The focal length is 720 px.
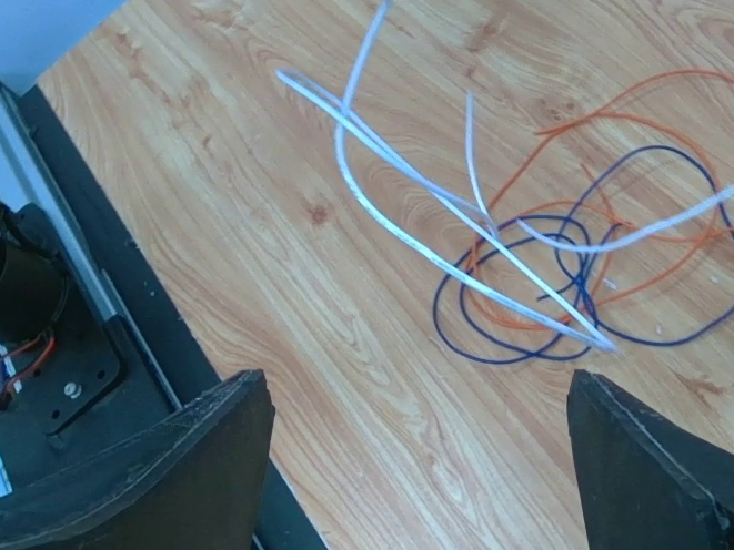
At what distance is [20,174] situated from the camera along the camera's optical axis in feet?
2.054

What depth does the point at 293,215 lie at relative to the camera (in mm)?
496

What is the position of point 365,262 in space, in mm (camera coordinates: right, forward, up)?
(0, 457, 8)

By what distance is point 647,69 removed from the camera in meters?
0.435

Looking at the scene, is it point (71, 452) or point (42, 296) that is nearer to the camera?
point (71, 452)

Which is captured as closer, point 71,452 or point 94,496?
point 94,496

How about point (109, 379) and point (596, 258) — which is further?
point (109, 379)

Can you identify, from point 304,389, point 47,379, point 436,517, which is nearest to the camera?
point 436,517

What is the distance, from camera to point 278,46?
577 mm

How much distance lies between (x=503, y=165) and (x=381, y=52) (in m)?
0.146

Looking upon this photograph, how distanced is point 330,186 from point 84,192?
0.755 ft

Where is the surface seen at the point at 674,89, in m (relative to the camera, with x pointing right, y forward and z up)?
(0.186, 0.422, 0.112)

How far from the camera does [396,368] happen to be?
0.416m

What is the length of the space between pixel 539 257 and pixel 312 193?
0.168m

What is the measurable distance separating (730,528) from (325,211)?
1.412 feet

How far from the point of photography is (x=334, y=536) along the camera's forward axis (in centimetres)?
38.7

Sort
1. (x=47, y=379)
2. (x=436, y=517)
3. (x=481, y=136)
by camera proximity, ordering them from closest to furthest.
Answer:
1. (x=436, y=517)
2. (x=481, y=136)
3. (x=47, y=379)

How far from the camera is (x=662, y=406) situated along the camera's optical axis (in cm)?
34.8

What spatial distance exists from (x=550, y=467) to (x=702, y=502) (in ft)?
0.978

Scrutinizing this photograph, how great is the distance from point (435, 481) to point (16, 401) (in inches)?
12.29

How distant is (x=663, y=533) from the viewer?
0.085 metres

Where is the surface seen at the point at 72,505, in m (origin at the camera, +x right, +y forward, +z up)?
(-0.033, 0.082, -0.026)

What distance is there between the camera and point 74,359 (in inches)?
19.84
